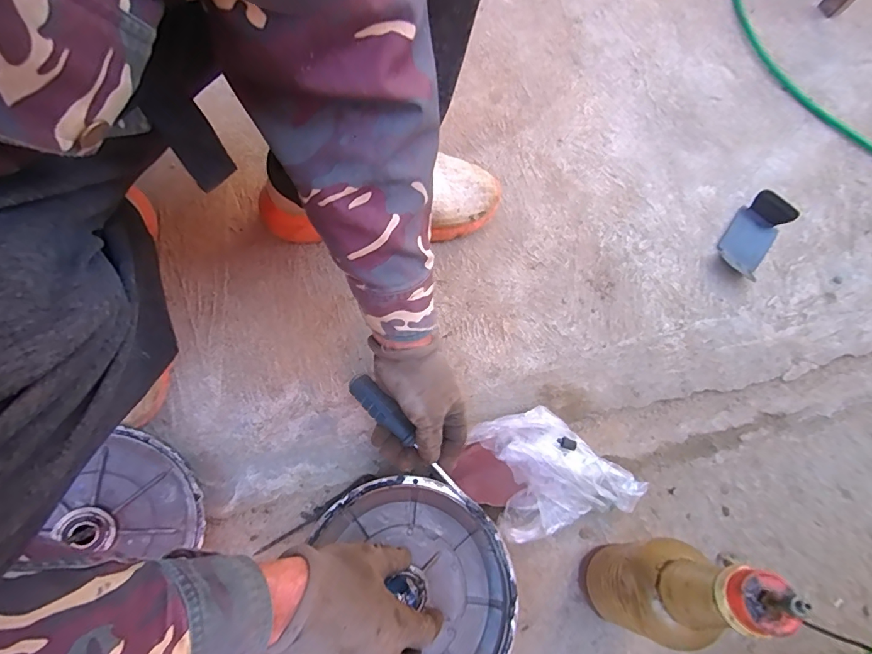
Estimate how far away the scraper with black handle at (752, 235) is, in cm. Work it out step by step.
Edge pixels: (780, 197), (731, 267)
True span: about 11.5 cm
Apparent span = sqrt((780 - 731)^2 + (267 - 197)^2) = 85 px
Focal length: about 440 px
Depth = focal length * true span / apparent span = 440 * 11.5 / 85 = 59.5 cm
